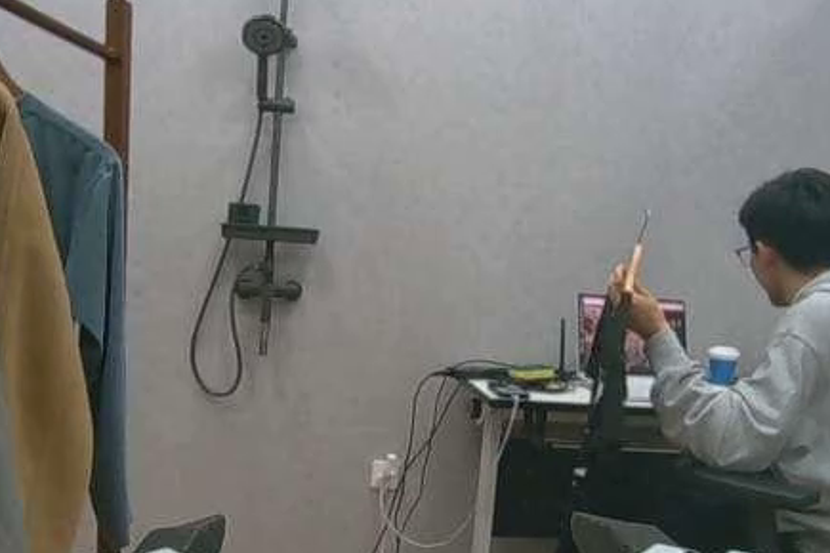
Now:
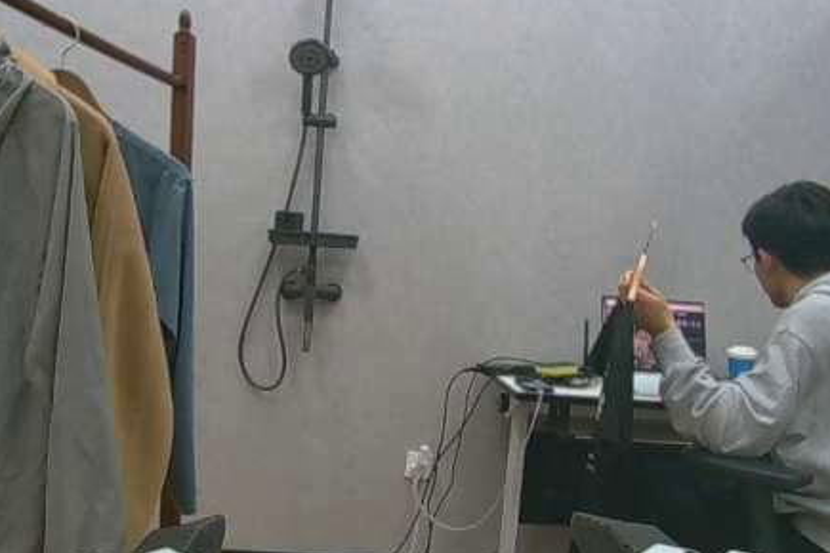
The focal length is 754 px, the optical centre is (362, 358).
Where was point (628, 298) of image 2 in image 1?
[620, 295]
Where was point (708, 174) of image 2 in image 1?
[688, 165]
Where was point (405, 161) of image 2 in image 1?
[369, 149]
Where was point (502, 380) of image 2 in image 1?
[474, 384]
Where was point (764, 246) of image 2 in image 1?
[762, 239]
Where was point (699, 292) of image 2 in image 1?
[679, 290]
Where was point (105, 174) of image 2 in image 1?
[2, 151]
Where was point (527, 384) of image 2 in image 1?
[501, 389]
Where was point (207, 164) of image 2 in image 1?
[152, 152]
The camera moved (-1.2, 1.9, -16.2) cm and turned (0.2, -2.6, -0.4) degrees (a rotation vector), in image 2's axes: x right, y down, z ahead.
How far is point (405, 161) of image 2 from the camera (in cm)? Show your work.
In image 1: (369, 149)
Lens distortion: small
Corrected for the turn = (369, 149) rotated by (-0.2, 2.6, 0.4) degrees = (405, 152)
Shift in y = 152 - 161 = -9 px, too small to triangulate
Estimated depth ~ 235.8 cm
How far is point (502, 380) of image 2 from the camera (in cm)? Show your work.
In image 1: (474, 384)
Lens distortion: small
Corrected for the turn = (474, 384) rotated by (-0.2, 2.6, 0.4) degrees = (509, 388)
Shift in y = 388 - 380 = 8 px, too small to triangulate
Estimated depth ~ 209.5 cm
